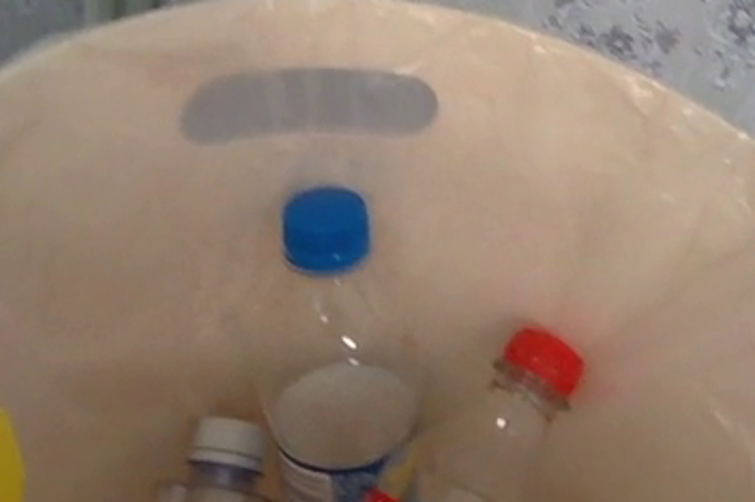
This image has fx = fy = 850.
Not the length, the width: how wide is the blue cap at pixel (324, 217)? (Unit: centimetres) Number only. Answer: 2.8
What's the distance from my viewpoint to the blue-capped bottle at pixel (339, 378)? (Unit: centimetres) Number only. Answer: 34.6
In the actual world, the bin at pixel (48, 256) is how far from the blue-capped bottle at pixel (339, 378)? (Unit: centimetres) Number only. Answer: 14.7
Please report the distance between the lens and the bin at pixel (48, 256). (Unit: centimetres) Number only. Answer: 23.6
